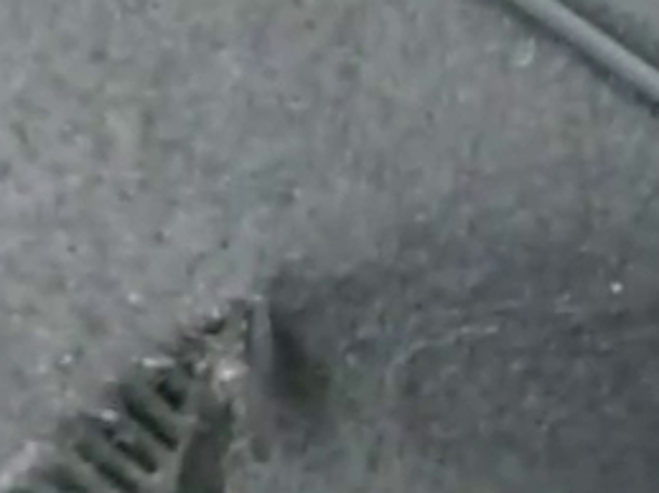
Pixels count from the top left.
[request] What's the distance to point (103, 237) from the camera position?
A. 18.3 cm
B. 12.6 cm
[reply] B.
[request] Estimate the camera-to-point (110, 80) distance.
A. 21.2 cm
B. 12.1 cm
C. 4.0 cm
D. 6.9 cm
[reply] B.
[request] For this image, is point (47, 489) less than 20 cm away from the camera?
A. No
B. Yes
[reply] B.
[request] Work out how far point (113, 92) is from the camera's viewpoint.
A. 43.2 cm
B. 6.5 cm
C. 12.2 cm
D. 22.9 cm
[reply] C.
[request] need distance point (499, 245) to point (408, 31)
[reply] 2.5 cm
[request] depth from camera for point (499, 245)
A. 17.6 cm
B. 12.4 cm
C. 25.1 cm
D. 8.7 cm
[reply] B.
